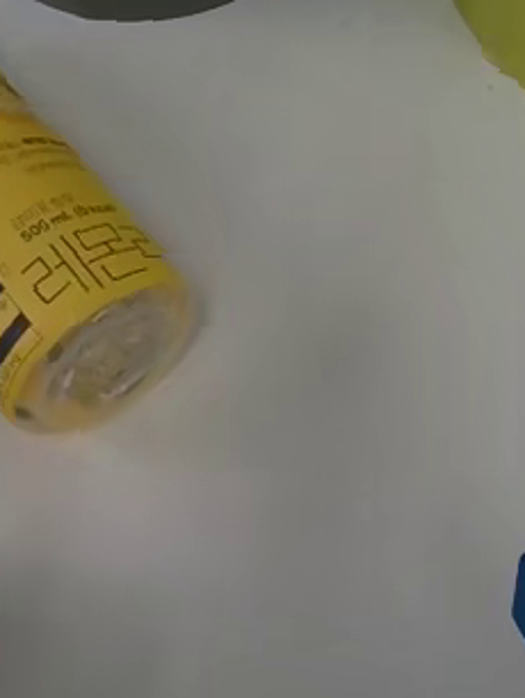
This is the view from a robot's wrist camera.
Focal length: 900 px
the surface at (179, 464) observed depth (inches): 11
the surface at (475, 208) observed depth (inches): 12
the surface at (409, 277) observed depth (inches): 12
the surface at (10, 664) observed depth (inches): 10
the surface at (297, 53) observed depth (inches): 13
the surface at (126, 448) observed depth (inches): 11
